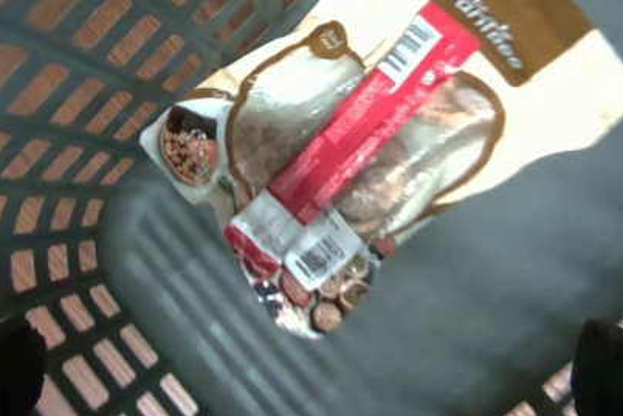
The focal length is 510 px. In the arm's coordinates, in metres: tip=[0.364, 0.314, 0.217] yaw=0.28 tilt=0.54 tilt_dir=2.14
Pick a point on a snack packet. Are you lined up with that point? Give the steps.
Snack packet: at (377, 135)
Spot straight below the gripper: (350, 254)
Error right in the picture ≈ 0.014 m
Error up in the picture ≈ 0.059 m
Picture right, in the arm's axes = (cos(yaw), sin(yaw)) = (cos(0.28), sin(0.28)) = (0.961, 0.276)
Picture up, in the arm's axes = (-sin(yaw), cos(yaw)) = (-0.276, 0.961)
Move = error right × picture right + error up × picture up = 0.014 × (0.961, 0.276) + 0.059 × (-0.276, 0.961) = (-0.003, 0.061) m
New position = tip + move = (0.364, 0.314) + (-0.003, 0.061) = (0.361, 0.375) m
Distance to move = √((-0.003)² + 0.061²) = 0.061 m
Lined up (within 0.02 m)? 0.061 ≥ 0.02, so no
